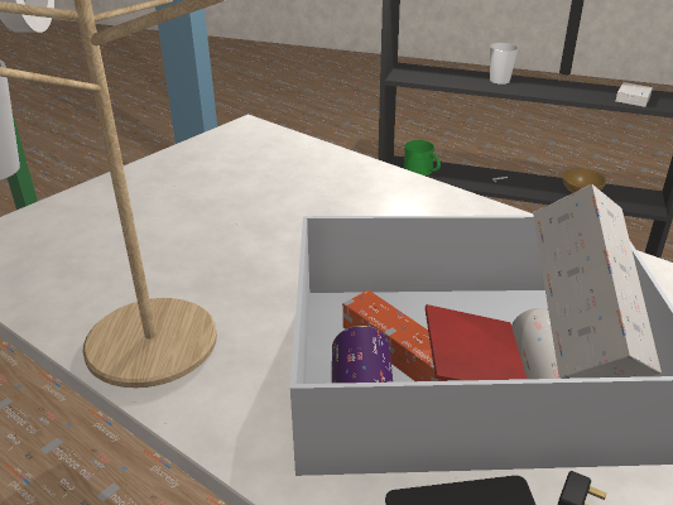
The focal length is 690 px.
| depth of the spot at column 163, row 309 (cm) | 88.8 |
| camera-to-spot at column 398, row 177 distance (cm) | 121.4 |
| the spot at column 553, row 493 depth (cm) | 66.3 |
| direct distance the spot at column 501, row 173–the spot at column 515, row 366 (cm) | 137.0 |
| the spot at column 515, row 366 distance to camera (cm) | 75.4 |
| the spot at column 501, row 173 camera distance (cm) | 204.0 |
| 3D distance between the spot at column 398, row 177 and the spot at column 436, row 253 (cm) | 34.6 |
